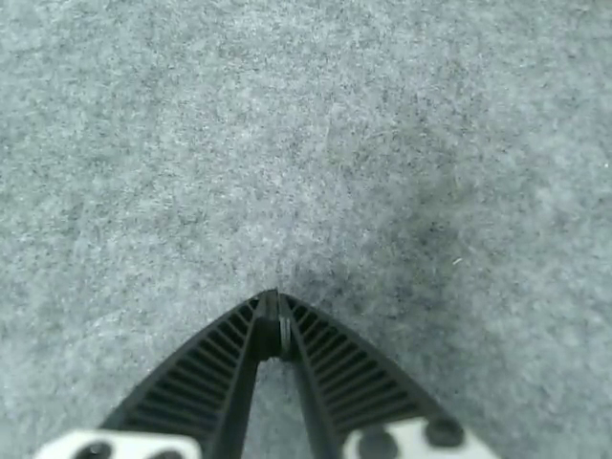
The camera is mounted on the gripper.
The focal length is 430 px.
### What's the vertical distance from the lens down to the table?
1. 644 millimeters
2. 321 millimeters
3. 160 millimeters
3. 160 millimeters

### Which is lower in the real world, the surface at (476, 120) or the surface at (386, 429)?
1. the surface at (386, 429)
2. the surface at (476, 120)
2. the surface at (476, 120)

